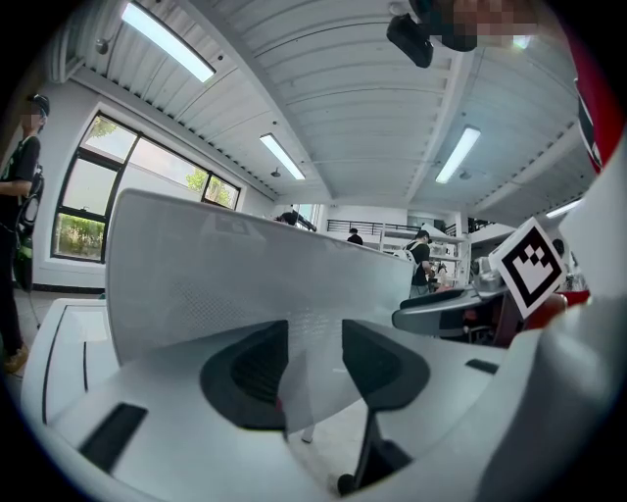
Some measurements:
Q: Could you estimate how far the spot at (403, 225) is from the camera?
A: 4.944 meters
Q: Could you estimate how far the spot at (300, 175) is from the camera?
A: 2.575 meters
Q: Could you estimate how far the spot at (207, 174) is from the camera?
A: 2.594 meters
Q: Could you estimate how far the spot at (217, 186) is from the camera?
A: 2.909 meters
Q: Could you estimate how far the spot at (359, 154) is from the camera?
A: 2.240 meters
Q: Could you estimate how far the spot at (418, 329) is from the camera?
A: 0.129 meters
